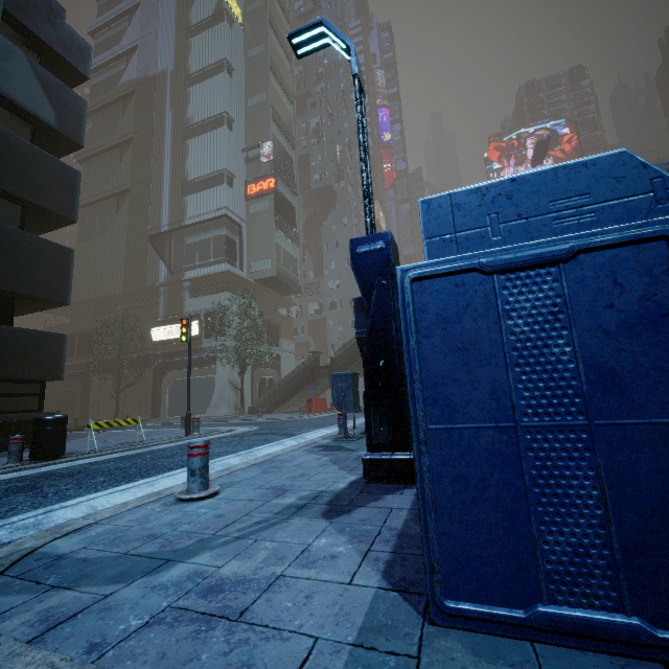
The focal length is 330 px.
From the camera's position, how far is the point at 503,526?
1411 mm

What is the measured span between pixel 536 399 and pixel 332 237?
49166mm

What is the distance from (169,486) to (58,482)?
2.00m

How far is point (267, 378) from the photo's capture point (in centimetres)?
3241

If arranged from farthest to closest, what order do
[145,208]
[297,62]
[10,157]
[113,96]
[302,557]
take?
[297,62] > [113,96] > [145,208] > [10,157] > [302,557]

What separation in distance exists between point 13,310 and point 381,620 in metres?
13.3

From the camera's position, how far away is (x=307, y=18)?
5778 centimetres

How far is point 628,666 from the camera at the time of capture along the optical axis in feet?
3.89

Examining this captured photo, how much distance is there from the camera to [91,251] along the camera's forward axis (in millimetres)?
35062

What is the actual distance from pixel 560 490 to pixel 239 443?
7.86 metres

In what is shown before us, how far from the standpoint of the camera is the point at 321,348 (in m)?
51.4

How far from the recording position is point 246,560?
2145 mm

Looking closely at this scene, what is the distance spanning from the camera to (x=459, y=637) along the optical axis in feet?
4.51

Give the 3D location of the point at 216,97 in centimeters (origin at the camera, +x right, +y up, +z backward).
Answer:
(-1124, 2264, -3198)

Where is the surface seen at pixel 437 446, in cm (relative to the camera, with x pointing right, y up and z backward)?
(48, -52, -155)

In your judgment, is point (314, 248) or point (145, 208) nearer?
point (145, 208)

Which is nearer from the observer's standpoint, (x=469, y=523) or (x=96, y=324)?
(x=469, y=523)

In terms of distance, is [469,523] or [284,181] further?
[284,181]

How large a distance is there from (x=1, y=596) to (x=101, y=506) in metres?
1.87

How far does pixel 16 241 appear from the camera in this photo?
10039mm

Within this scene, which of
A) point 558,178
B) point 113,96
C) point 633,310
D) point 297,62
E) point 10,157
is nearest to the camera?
point 633,310

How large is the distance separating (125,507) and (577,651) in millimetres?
3752

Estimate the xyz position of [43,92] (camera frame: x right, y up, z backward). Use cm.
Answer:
(-980, 814, -1126)
